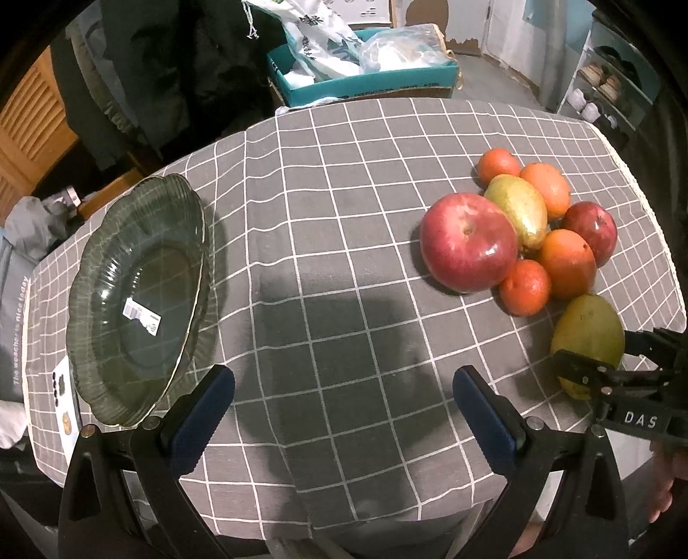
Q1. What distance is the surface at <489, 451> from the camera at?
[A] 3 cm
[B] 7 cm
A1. [B] 7 cm

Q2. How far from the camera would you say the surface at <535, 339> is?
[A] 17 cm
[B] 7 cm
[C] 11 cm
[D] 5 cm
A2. [A] 17 cm

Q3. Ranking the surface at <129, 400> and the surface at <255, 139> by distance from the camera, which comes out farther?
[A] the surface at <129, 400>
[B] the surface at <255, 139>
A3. [B] the surface at <255, 139>

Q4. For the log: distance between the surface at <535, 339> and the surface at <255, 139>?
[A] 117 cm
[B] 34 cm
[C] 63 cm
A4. [B] 34 cm

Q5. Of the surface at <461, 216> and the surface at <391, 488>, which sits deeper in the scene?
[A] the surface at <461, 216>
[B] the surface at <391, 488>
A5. [A] the surface at <461, 216>

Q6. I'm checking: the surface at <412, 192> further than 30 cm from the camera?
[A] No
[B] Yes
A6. [A] No

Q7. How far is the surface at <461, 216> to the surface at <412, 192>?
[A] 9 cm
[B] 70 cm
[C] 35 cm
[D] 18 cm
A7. [A] 9 cm

